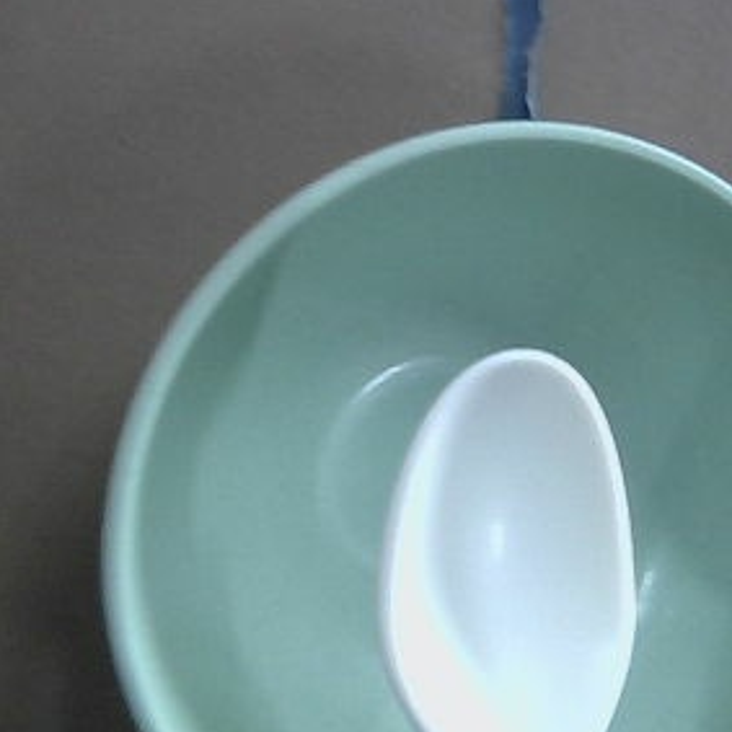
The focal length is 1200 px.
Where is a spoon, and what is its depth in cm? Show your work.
Position in the image: (510, 562)
Edges: (391, 676), (624, 676)
Size in pixels = 624 - 391 = 233 px
Physical size ≈ 2.9 cm
Distance from the camera = focal length · physical size / size in pixels = 1200 · 2.9 / 233 = 14.9 cm
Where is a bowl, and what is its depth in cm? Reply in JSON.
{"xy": [580, 241], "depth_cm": 22.8}
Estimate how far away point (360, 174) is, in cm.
18.9
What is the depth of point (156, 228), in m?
0.23
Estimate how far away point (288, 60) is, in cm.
24.0
